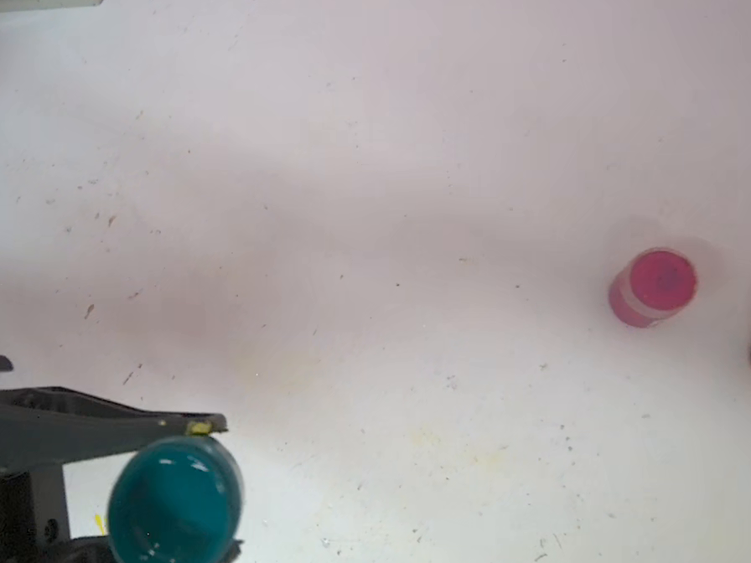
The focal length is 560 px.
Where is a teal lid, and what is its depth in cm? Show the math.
Location: (176, 493)
Edge pixels: (107, 510), (240, 510)
Span in the image = 240 − 107 = 133 px
Physical span ≈ 3.2 cm
Depth = focal length × physical span / span in the image = 560 × 3.2 / 133 = 13.5 cm
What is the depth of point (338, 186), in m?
0.375
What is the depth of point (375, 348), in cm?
34.6
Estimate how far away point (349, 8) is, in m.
0.404
